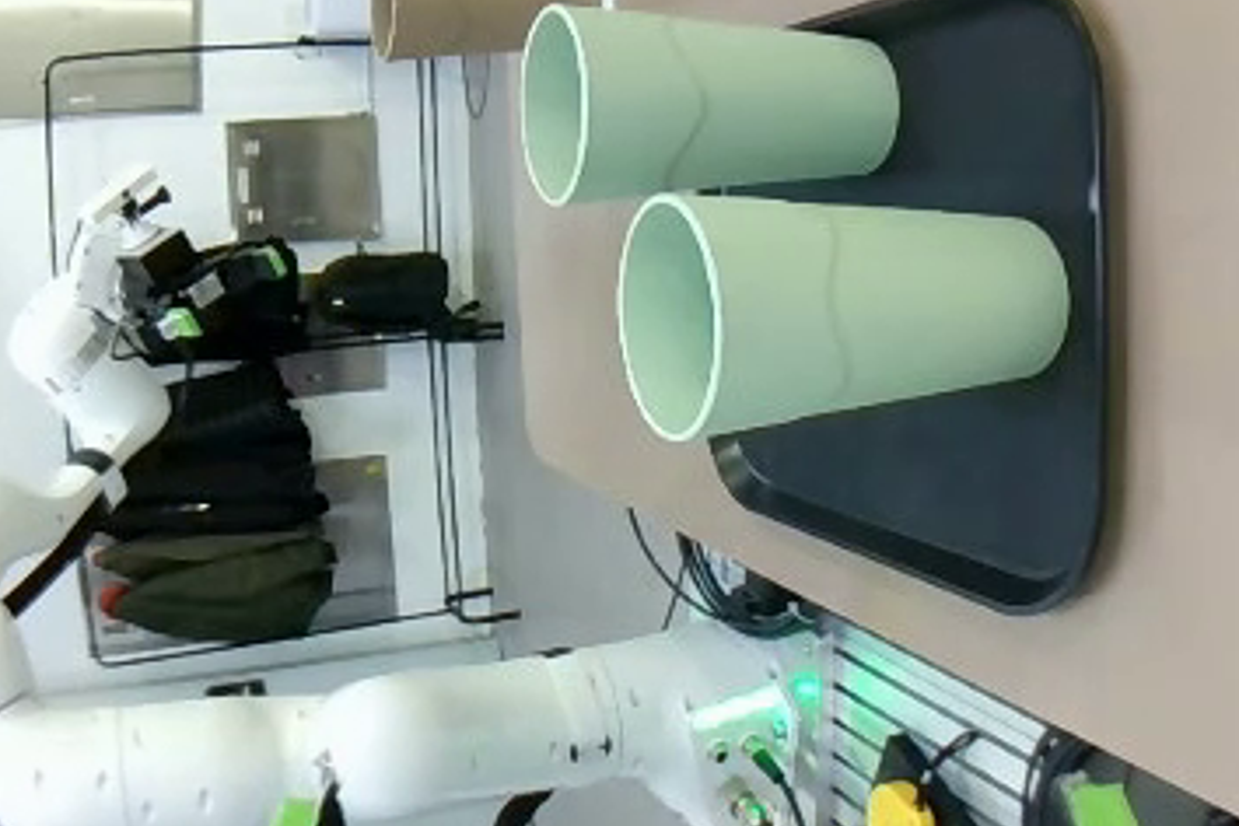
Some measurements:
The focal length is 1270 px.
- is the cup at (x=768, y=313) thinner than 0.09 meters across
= Yes.
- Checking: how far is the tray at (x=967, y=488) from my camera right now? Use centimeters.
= 55.4
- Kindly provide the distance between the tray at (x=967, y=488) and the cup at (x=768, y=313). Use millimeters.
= 185
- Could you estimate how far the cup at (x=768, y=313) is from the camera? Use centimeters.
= 41.0
